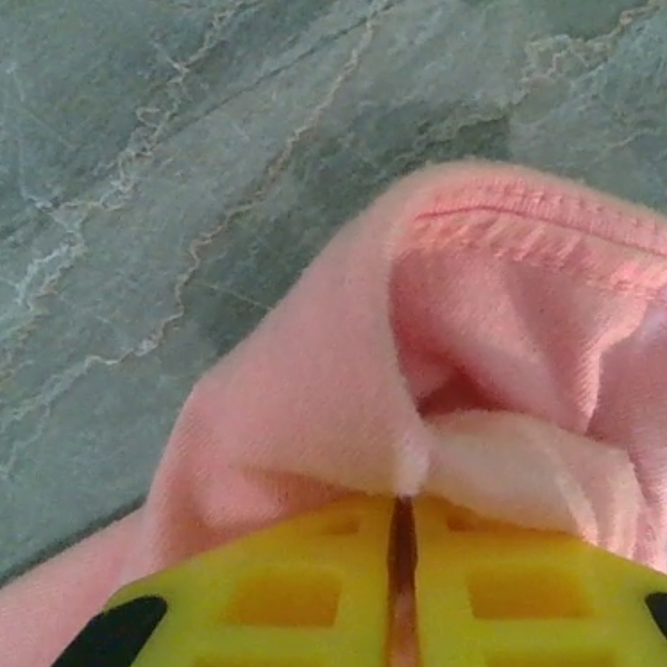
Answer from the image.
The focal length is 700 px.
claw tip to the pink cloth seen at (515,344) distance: 29 mm
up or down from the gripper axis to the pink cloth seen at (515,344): up
